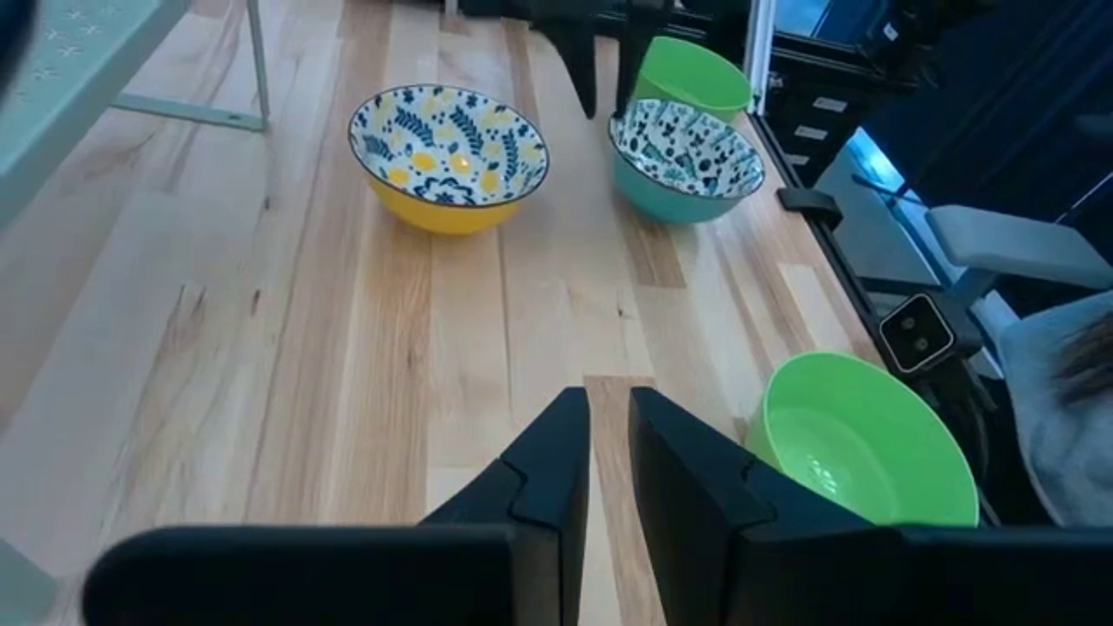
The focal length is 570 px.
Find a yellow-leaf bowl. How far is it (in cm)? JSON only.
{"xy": [449, 150], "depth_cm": 39.7}
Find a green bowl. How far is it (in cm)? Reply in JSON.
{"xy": [847, 432], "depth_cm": 34.4}
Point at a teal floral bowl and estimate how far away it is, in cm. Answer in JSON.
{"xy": [689, 167], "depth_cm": 46.2}
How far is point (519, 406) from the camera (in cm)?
30.7
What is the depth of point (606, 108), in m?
0.527
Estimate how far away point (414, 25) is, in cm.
53.3
